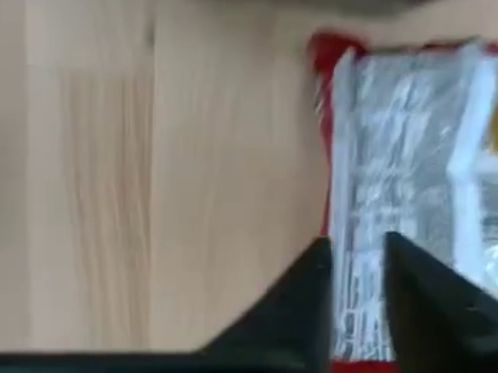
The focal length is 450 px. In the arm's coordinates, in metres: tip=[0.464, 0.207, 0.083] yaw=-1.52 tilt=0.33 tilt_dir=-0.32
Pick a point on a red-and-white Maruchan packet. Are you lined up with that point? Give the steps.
Red-and-white Maruchan packet: at (445, 199)
Going straight down, the gripper lands at: (308, 216)
Offset right in the image: about 0.047 m
Offset up in the image: about 0.010 m
Image right, in the arm's axes = (cos(yaw), sin(yaw)) = (cos(-1.52), sin(-1.52)) = (0.051, -0.999)
Image up, in the arm's axes = (-sin(yaw), cos(yaw)) = (0.999, 0.051)
Move = offset right * image right + offset up * image up = 0.047 * (0.051, -0.999) + 0.010 * (0.999, 0.051) = (0.012, -0.046) m
Goal = tip + move = (0.464, 0.207) + (0.012, -0.046) = (0.476, 0.161) m
Distance to move = sqrt(0.012^2 + (-0.046)^2) = 0.048 m
Lined up (within 0.02 m)? 0.048 >= 0.02, so no
